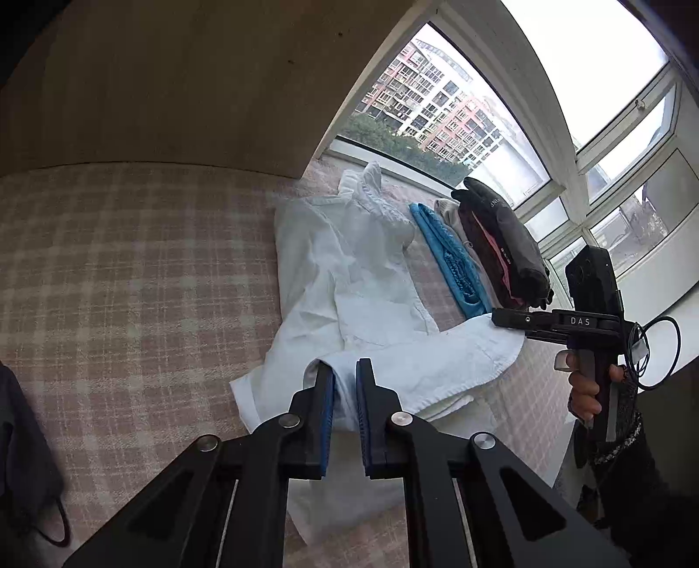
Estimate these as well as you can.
What's the camera's distance to the spot at pixel (279, 436)? Use a full sentence. Answer: The image puts the spot at pixel (279, 436) at a depth of 7.0 cm.
Between the spot at pixel (425, 438) and the spot at pixel (191, 99), how much farther out is the latter? Use a full sentence. Answer: The camera's distance to the spot at pixel (191, 99) is greater than its distance to the spot at pixel (425, 438) by 11.1 cm.
Report the depth value at the spot at pixel (550, 275). Use a full sentence. Answer: Seen from the camera, the spot at pixel (550, 275) lies at a depth of 126.9 cm.
